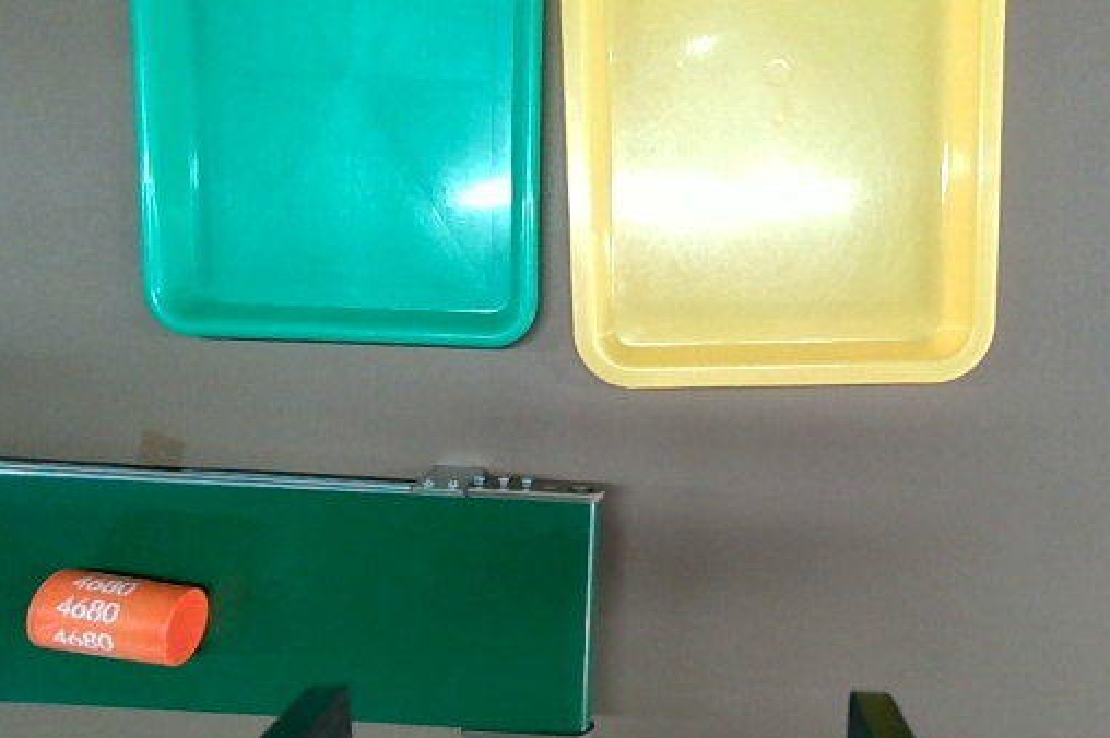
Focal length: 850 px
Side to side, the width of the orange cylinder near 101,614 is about 4.5cm.
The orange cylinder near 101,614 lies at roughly 49.6cm from the camera.
